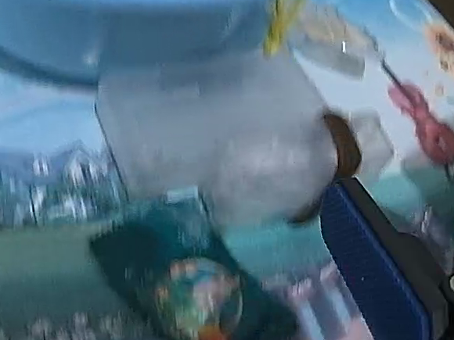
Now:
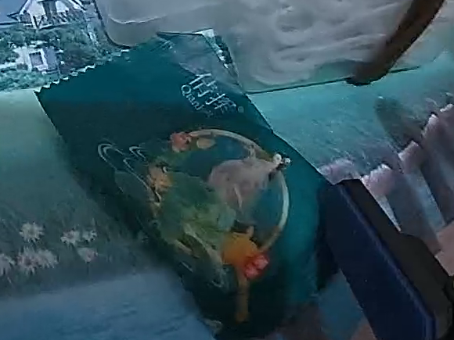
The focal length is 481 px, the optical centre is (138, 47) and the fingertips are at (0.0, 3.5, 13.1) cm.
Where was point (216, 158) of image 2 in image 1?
[198, 278]
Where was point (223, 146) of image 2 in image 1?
[202, 271]
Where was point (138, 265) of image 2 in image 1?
out of view
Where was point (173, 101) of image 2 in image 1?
[171, 242]
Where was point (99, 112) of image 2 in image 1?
[124, 248]
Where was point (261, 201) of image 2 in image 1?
[225, 305]
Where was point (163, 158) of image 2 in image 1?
[165, 278]
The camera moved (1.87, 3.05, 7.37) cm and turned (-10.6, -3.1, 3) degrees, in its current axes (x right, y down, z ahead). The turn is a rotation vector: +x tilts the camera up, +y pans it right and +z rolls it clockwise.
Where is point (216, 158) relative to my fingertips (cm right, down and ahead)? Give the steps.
In image 1: (198, 278)
Lens distortion: too large to triangulate
Depth ~ 12.0 cm
Right of the camera = (x - centre x) * depth / focal length = (216 - 138) * 12.0 / 481 = 1.9 cm
Down from the camera = (y - centre y) * depth / focal length = (158 - 47) * 12.0 / 481 = 2.8 cm
From the fingertips = (right, down, depth) - fingertips = (1.9, 2.8, 12.0) - (0.0, 3.5, 13.1) = (1.9, -0.7, -1.1) cm
Between the fingers? maybe
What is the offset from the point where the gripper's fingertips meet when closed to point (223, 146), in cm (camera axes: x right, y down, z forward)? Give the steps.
In image 1: (202, 271)
Lens distortion: too large to triangulate
Depth ~ 12.3 cm
Right of the camera = (x - centre x) * depth / focal length = (223 - 138) * 12.3 / 481 = 2.2 cm
Down from the camera = (y - centre y) * depth / focal length = (146 - 47) * 12.3 / 481 = 2.5 cm
From the fingertips = (right, down, depth) - fingertips = (2.2, 2.5, 12.3) - (0.0, 3.5, 13.1) = (2.2, -1.0, -0.8) cm
Between the fingers? maybe
